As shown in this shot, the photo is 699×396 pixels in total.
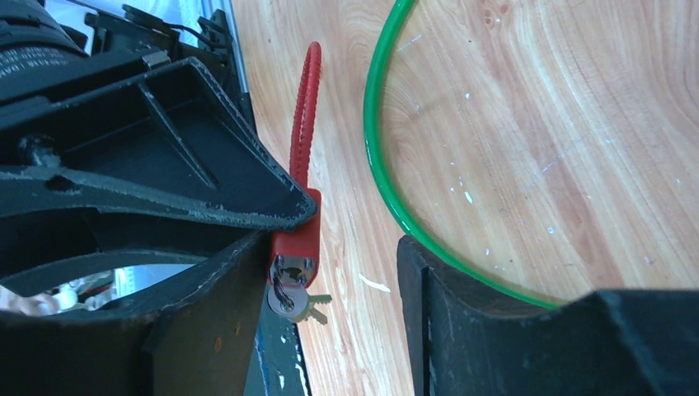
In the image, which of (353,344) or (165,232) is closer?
(165,232)

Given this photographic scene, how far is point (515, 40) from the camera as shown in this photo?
8.86 inches

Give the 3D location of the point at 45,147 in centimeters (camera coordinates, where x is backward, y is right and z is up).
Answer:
(-11.5, -9.8, 1.6)

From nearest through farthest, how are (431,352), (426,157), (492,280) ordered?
(431,352)
(492,280)
(426,157)

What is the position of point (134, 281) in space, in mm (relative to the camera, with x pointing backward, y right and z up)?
(-672, -404, -164)

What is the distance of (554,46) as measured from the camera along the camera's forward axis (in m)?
0.21

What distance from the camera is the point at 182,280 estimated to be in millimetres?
94

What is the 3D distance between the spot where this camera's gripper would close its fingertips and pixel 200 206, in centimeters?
5.4

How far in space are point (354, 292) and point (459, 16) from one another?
0.760ft

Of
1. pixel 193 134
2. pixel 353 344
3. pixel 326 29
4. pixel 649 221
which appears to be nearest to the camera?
pixel 193 134

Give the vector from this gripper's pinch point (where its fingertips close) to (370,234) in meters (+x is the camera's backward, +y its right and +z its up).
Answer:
(-0.148, 0.027, -0.014)

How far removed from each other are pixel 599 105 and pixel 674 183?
0.05 metres

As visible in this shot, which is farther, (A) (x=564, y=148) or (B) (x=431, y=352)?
(A) (x=564, y=148)

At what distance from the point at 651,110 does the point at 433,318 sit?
184 millimetres

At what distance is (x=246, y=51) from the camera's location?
44.9 centimetres

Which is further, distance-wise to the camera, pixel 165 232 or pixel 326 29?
pixel 326 29

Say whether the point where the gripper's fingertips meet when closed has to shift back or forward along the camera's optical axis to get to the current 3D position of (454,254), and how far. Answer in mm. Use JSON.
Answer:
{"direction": "forward", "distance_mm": 97}

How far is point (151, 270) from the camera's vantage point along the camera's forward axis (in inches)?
24.32

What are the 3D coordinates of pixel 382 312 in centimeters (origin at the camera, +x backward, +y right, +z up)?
(-28.6, 2.9, -9.4)

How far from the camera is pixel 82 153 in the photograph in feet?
0.41

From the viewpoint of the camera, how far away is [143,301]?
8.1 cm

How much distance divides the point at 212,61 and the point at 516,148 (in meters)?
0.38

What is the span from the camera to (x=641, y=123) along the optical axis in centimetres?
18.0

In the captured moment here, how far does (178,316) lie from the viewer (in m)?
0.07

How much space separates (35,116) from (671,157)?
0.27 metres

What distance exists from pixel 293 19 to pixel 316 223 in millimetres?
328

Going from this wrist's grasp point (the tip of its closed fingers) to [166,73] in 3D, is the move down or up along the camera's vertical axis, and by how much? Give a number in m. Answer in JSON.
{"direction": "up", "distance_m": 0.064}
